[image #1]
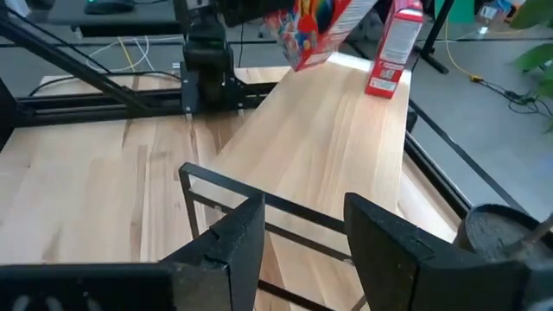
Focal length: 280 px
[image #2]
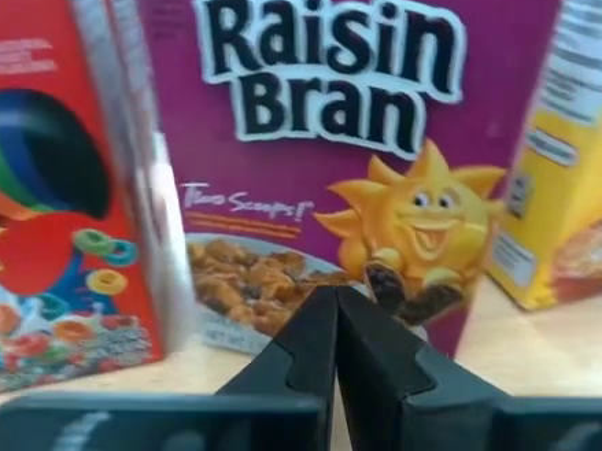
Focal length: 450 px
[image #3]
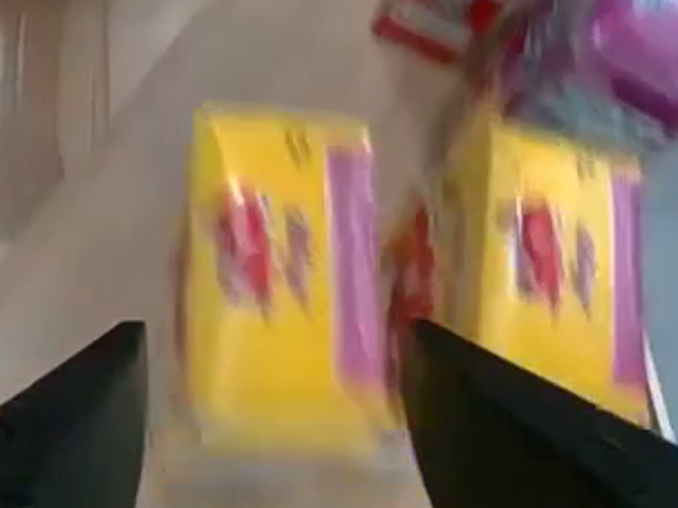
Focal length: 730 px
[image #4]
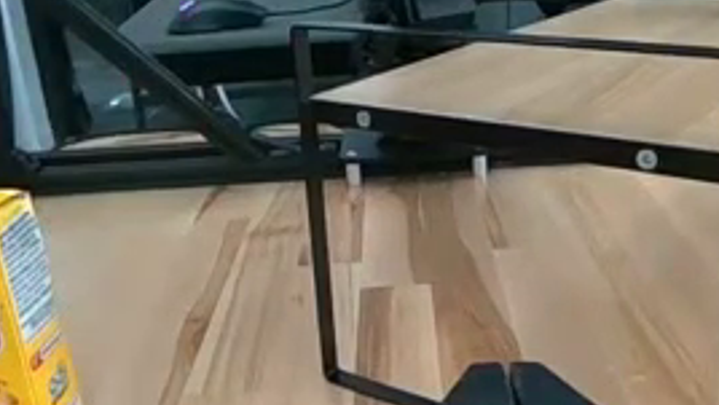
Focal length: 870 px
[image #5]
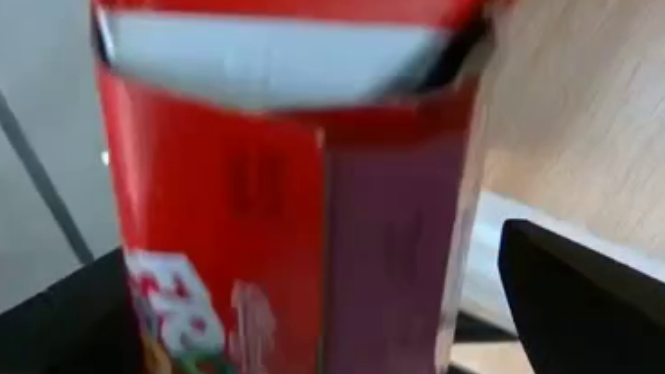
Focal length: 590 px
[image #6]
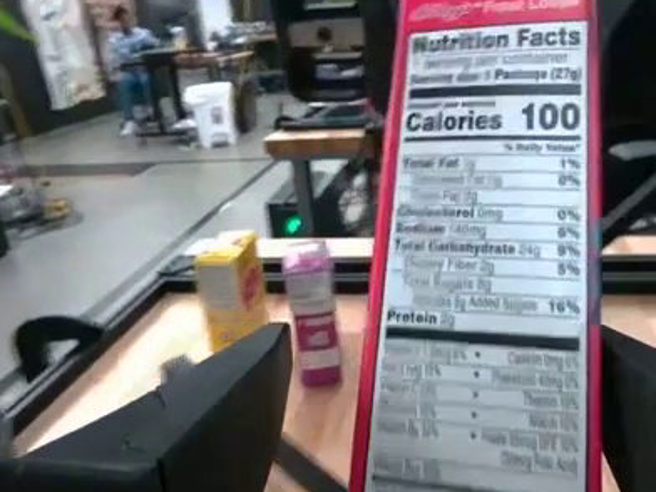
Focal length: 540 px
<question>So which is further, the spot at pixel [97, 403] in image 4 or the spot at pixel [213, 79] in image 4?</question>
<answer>The spot at pixel [213, 79] in image 4.</answer>
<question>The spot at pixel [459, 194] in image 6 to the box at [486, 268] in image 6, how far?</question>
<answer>1.5cm.</answer>
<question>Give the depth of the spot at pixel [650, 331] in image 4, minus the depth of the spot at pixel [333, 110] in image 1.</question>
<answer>7.2cm.</answer>
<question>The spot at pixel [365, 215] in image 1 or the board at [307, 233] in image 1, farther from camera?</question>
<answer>The board at [307, 233] in image 1.</answer>
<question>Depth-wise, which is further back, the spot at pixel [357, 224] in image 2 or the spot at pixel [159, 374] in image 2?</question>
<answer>The spot at pixel [159, 374] in image 2.</answer>
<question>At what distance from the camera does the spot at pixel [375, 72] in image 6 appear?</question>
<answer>20.4cm.</answer>
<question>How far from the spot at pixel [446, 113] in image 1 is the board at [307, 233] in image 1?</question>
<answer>253.5cm.</answer>
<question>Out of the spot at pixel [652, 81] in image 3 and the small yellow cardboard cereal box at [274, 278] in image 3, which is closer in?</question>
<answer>The small yellow cardboard cereal box at [274, 278] in image 3.</answer>
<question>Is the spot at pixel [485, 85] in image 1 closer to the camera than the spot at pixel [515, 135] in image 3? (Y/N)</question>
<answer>N.</answer>
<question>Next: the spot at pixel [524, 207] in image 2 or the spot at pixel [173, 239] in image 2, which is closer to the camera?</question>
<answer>The spot at pixel [524, 207] in image 2.</answer>
